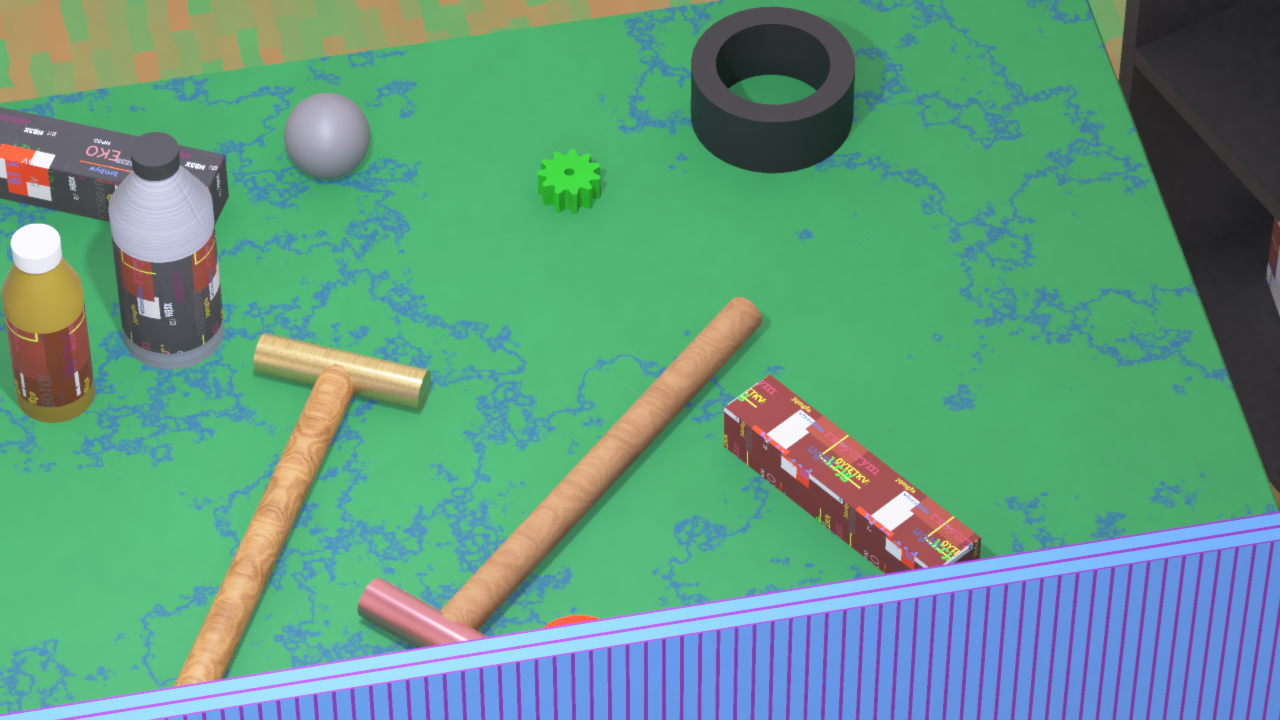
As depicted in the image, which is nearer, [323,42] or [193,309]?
[193,309]

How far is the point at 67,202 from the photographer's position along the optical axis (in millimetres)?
3306

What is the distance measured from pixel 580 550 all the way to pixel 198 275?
299 mm

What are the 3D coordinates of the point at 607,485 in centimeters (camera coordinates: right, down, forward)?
(-2.0, 7.8, 313.7)

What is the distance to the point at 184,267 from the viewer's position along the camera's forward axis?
10.355 ft

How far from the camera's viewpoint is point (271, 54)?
4575 millimetres

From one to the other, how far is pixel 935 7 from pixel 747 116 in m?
0.206

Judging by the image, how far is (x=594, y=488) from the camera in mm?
3128

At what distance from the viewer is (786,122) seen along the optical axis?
130.02 inches

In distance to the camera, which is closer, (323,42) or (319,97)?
(319,97)

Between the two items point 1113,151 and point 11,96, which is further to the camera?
point 11,96

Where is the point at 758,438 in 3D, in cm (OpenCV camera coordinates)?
(7.4, 4.9, 313.7)

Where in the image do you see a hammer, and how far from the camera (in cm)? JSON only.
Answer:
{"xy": [292, 478], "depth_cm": 312.8}

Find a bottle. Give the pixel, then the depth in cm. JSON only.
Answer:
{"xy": [47, 328], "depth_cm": 312.6}

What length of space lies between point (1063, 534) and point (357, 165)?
541mm

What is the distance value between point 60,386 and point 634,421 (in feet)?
1.184

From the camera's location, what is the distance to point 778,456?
313.0cm

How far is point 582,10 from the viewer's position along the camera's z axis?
15.133 feet

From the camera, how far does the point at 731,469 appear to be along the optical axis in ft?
10.383
